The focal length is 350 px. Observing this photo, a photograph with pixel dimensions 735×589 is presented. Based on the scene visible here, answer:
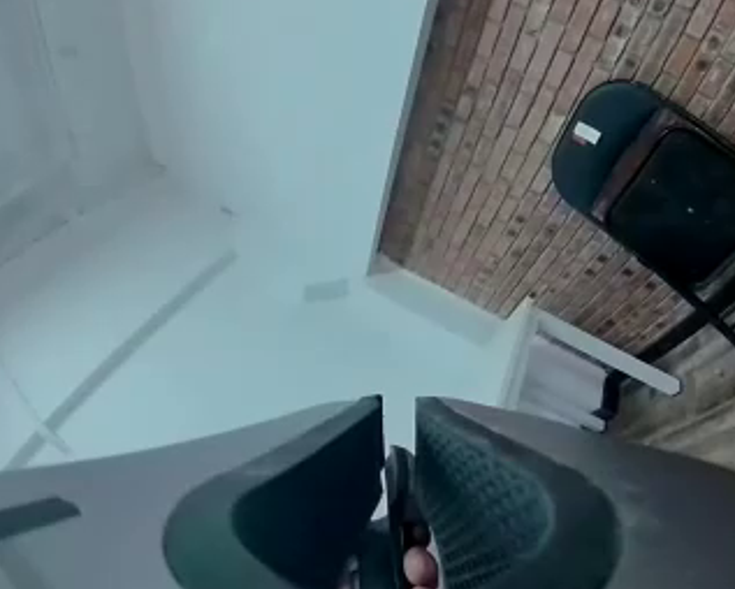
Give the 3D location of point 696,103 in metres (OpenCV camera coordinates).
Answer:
(0.862, -0.461, 0.592)

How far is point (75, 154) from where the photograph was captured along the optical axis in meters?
1.542

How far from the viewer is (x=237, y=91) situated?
4.072 ft

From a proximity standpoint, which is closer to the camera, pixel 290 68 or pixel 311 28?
pixel 311 28

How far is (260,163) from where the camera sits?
148.8 centimetres

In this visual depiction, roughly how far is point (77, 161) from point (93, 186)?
0.212 meters

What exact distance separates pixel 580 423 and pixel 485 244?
971mm

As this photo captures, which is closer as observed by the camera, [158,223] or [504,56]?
[504,56]

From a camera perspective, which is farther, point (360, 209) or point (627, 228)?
point (360, 209)

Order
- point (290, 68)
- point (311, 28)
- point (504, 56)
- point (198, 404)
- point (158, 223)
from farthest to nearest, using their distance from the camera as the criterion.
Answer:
1. point (158, 223)
2. point (198, 404)
3. point (290, 68)
4. point (311, 28)
5. point (504, 56)

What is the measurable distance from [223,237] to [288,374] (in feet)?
2.723

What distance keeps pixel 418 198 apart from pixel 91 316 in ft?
5.398

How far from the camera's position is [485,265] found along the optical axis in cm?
142.2

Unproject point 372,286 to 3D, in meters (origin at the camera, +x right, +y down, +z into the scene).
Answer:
(0.022, -0.036, 1.660)

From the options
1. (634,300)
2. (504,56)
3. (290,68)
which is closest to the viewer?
(504,56)

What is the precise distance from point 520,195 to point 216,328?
1.395 meters

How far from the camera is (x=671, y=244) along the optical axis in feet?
2.592

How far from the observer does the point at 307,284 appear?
1.707 metres

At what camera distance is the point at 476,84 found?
897 millimetres

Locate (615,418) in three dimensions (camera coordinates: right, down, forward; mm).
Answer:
(1108, 613, 1377)

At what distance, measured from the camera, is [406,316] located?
1.605 meters

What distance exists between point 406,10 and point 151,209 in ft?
5.914

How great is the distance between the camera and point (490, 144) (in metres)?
1.025
